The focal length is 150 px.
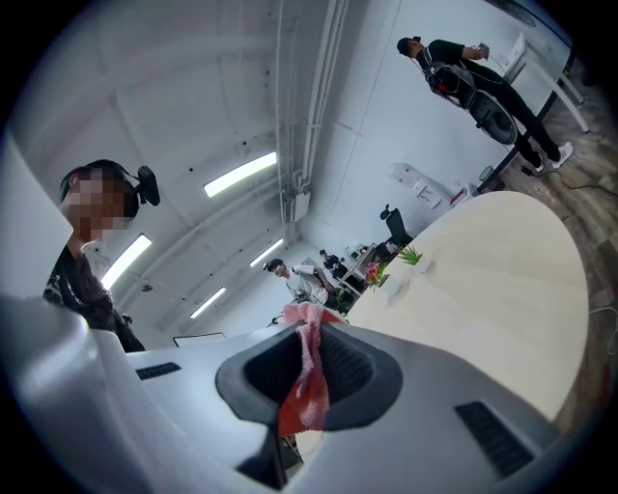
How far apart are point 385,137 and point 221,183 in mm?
2735

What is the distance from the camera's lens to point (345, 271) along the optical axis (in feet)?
14.83

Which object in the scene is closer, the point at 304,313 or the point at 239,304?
the point at 304,313

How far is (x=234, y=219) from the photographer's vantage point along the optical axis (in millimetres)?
3176

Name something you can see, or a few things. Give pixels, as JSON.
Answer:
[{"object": "cloth", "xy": [307, 371]}]

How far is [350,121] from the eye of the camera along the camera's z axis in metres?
2.16

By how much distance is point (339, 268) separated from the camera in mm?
4515

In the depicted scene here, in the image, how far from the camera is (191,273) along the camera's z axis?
3.21 m

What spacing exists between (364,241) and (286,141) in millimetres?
3167

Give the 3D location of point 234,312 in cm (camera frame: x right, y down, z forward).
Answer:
(-271.7, 221.0, 456.4)

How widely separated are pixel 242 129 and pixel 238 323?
17.805 ft

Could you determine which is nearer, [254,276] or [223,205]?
[223,205]

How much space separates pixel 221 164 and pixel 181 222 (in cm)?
141.6

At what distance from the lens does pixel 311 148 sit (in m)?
2.69

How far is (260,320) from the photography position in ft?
14.80

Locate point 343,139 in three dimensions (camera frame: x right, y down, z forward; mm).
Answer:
(648, -2238, 2513)

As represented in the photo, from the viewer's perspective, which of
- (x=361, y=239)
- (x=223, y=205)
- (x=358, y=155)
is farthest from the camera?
(x=361, y=239)

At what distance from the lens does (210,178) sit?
2.31m
